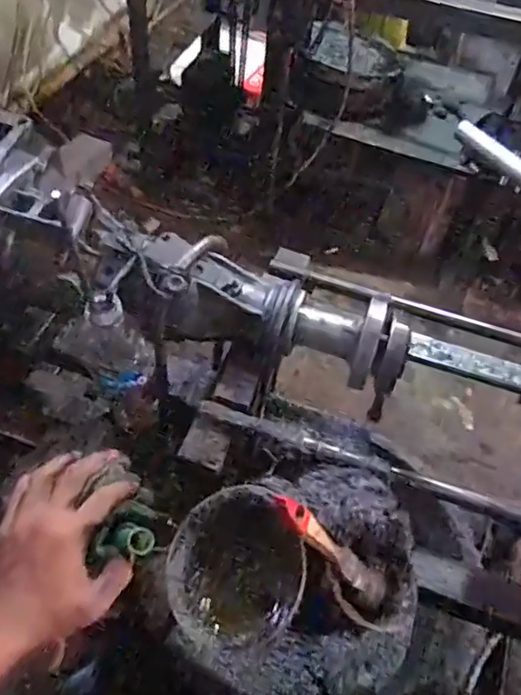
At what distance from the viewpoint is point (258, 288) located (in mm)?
588

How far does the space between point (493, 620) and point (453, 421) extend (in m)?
0.91

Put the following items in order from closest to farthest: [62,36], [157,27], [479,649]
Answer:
1. [479,649]
2. [62,36]
3. [157,27]

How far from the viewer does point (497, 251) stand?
1.53m

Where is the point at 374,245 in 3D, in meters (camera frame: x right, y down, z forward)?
(0.315, -0.283, 1.691)

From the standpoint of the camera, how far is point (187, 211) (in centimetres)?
171.0

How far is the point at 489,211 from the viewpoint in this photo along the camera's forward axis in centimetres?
153.5

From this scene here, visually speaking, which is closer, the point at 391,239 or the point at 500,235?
the point at 500,235

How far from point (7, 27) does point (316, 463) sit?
1822 millimetres

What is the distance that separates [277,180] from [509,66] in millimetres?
664

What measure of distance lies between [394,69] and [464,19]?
23.5 centimetres

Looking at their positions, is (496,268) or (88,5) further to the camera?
(88,5)

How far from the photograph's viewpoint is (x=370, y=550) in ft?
1.81

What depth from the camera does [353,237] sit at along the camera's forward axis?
169.6 centimetres

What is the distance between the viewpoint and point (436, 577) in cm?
58.7

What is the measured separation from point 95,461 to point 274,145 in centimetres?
123.0

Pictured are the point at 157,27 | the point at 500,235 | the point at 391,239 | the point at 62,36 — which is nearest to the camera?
the point at 500,235

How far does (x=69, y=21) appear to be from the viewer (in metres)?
2.04

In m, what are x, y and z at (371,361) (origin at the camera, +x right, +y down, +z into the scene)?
(0.101, 0.012, 0.559)

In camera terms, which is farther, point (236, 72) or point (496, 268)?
point (236, 72)

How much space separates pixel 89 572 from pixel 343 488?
0.23 m

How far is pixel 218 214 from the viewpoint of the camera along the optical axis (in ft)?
5.54

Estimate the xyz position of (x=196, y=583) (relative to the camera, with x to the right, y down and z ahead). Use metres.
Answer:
(-0.054, 0.200, 0.532)
